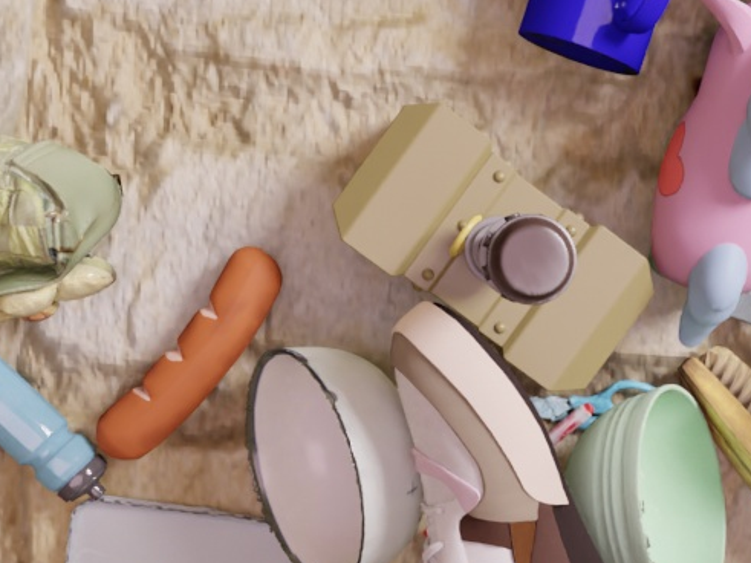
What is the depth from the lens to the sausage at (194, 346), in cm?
89.7
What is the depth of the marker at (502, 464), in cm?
93.9
